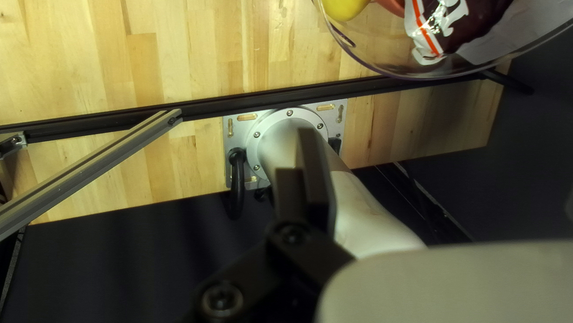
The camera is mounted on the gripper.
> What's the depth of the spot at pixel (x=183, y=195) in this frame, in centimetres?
Approximately 66.8 centimetres.
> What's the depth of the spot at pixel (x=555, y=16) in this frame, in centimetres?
Approximately 45.7 centimetres.
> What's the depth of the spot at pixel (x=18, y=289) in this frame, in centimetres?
Approximately 78.3 centimetres.
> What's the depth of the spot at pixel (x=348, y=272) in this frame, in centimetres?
Approximately 7.8 centimetres.
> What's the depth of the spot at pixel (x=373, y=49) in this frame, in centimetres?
Approximately 44.3 centimetres.
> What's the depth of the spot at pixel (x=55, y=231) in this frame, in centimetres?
Approximately 91.0 centimetres.
